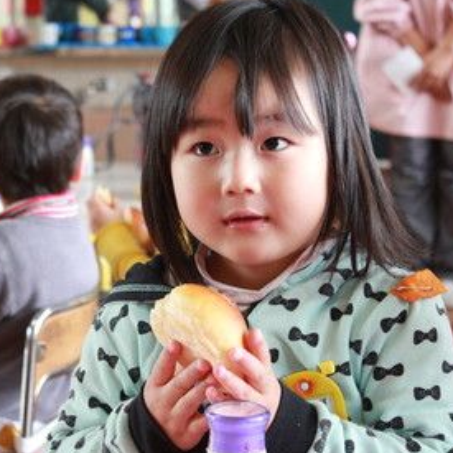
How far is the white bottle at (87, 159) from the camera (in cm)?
459.6
